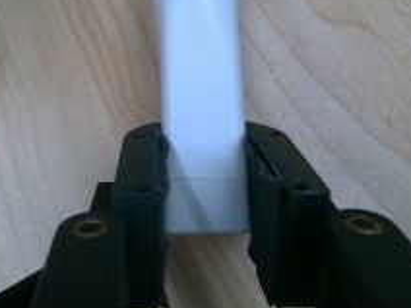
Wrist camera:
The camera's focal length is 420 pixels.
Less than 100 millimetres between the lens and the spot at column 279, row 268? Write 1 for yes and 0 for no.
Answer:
1
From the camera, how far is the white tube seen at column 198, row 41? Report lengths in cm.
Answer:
About 8.4 centimetres
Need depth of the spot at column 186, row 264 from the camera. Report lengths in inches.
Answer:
About 4.4 inches
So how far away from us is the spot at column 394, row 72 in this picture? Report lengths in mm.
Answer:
About 130 millimetres
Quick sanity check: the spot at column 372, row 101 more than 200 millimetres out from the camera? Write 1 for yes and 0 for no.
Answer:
0
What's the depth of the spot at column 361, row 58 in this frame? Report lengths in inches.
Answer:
About 5.1 inches
